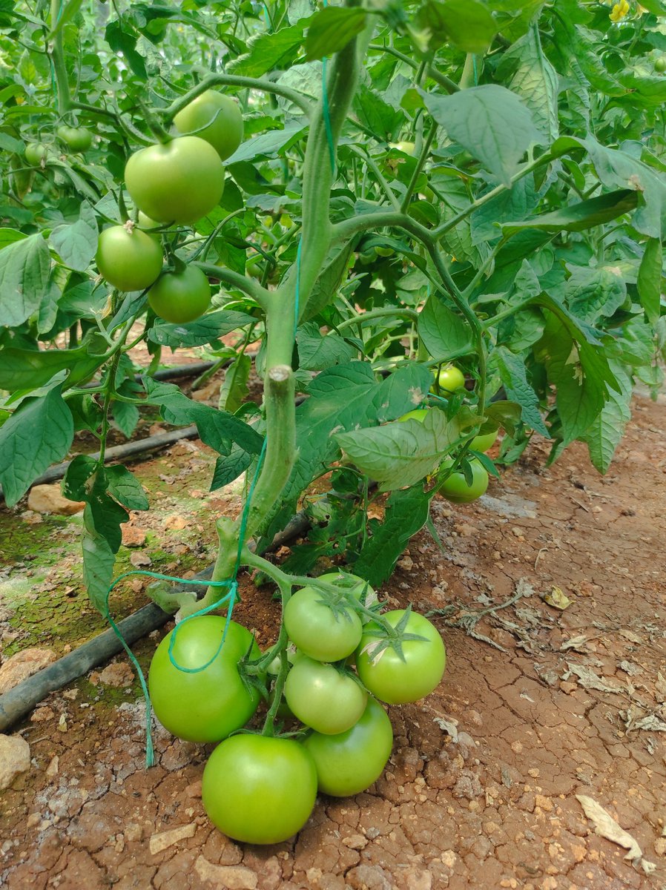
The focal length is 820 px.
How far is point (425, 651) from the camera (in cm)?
45.8
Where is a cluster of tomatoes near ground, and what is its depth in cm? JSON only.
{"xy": [303, 706], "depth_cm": 44.7}
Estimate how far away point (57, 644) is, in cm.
60.7
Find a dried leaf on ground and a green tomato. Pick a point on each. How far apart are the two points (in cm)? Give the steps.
Dried leaf on ground: pixel (612, 831), depth ~ 49.5 cm
Green tomato: pixel (205, 687), depth ~ 46.9 cm
Offset in the image plane ~ 26.1 cm
Depth offset = 49.5 - 46.9 = 2.6 cm
Total distance = sqrt(offset in the image plane**2 + depth offset**2) = sqrt(26.1**2 + 2.6**2) = 26.2 cm
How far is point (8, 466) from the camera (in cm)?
45.0
